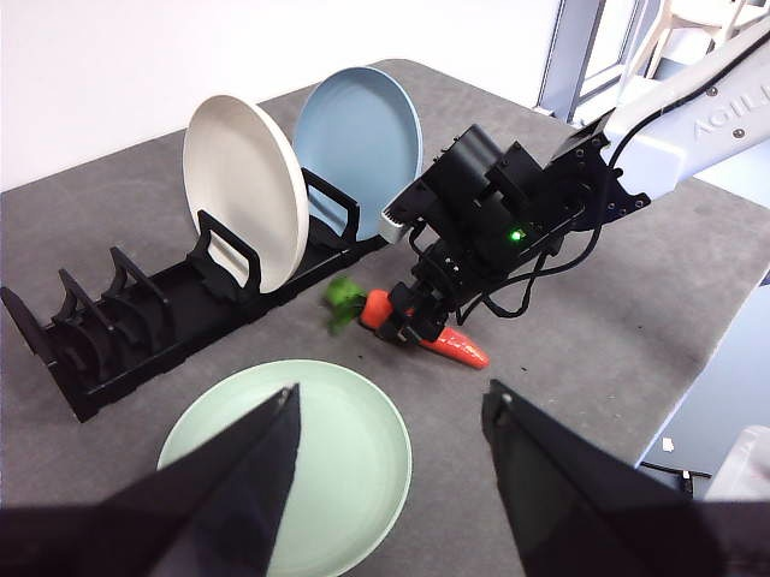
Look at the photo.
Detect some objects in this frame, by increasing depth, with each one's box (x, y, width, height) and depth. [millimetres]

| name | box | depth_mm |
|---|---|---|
| light green plate | [158, 359, 253, 218] | 450 |
| black dish rack | [0, 168, 386, 254] | 540 |
| red toy carrot | [325, 278, 163, 91] | 571 |
| white plate | [183, 95, 126, 197] | 580 |
| light blue plate | [294, 67, 128, 173] | 655 |

